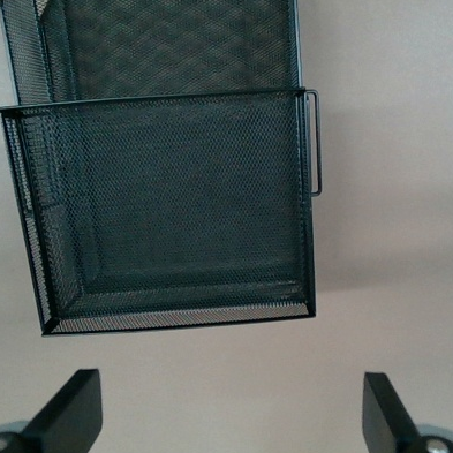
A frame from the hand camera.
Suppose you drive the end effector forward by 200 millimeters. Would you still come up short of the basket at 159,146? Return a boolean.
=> true
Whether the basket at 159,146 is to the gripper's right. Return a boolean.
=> false
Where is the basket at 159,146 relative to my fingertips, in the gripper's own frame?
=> 106 millimeters to the left, then 103 millimeters up, then 355 millimeters forward
